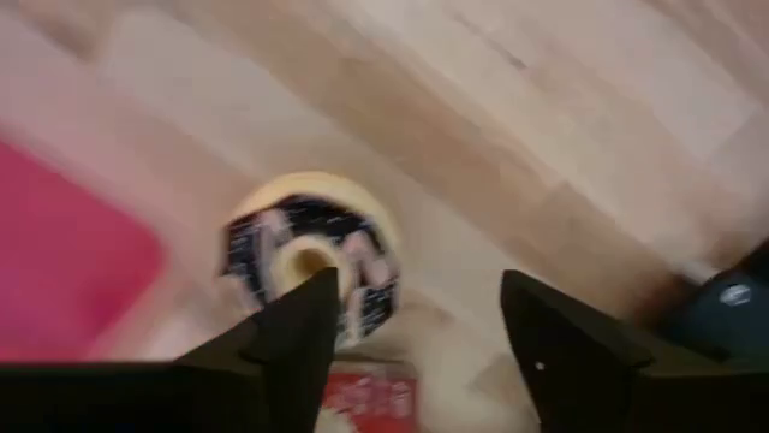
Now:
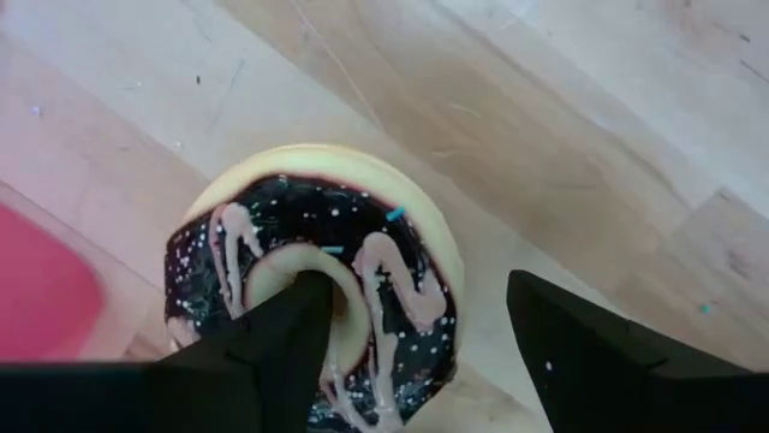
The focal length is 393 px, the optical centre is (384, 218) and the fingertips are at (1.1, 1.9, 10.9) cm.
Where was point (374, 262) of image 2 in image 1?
[353, 247]
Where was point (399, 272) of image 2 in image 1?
[368, 252]
